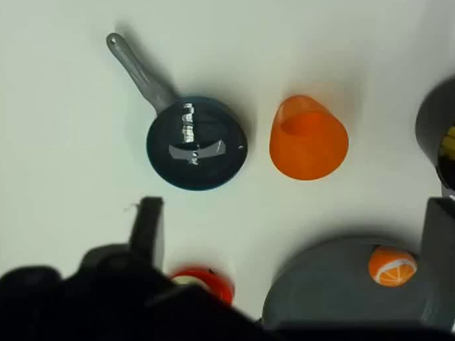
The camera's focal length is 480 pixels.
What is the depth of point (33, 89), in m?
0.564
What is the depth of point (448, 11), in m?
0.497
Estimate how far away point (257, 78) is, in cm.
54.2
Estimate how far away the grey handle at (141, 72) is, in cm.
50.6
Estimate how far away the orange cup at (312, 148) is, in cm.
51.0
